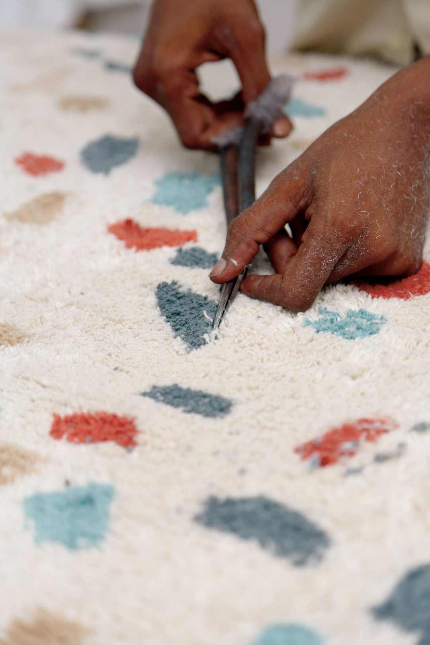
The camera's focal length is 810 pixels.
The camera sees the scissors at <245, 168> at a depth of 571 mm.
